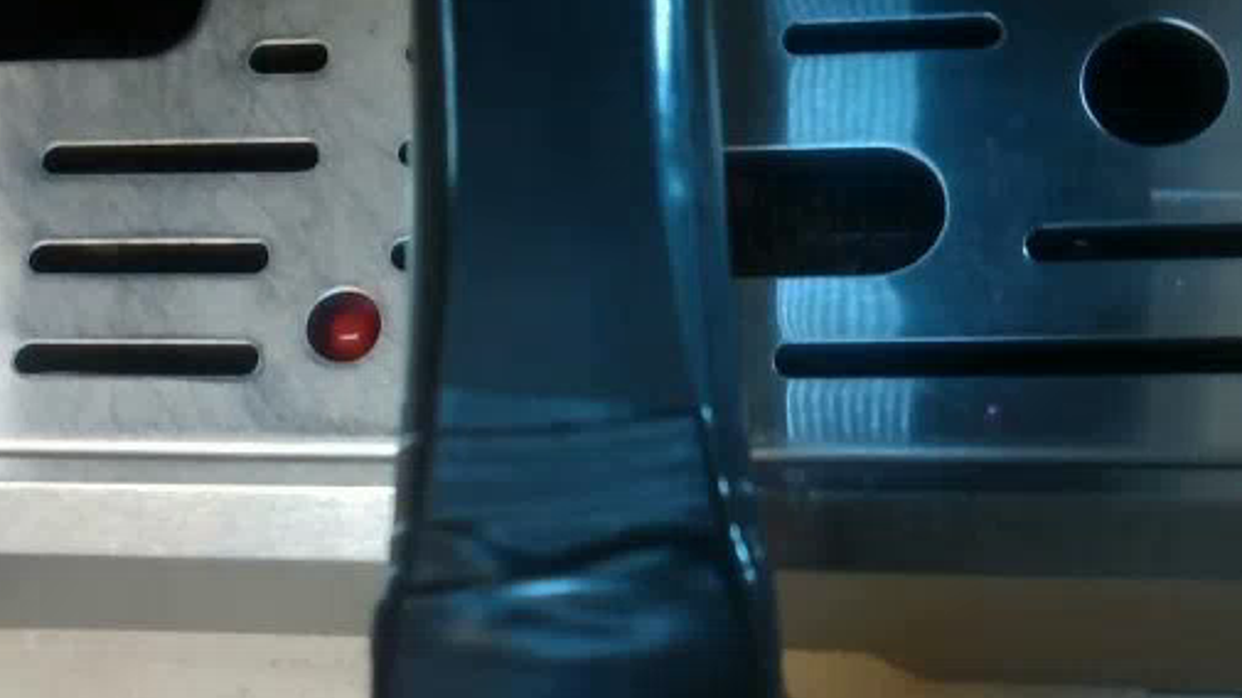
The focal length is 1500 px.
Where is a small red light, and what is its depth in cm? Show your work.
Position in the image: (345, 320)
Opposite edges: (318, 352), (370, 300)
Size in pixels = √((370 − 318)² + (352 − 300)²) = 74 px
Physical size ≈ 1.1 cm
Distance = focal length × physical size ÷ size in pixels = 1500 × 1.1 ÷ 74 = 22.3 cm
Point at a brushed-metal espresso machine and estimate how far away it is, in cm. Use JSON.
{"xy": [89, 247], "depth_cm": 22.4}
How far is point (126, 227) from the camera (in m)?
0.22
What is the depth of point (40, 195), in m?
0.23
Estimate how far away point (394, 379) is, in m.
0.21
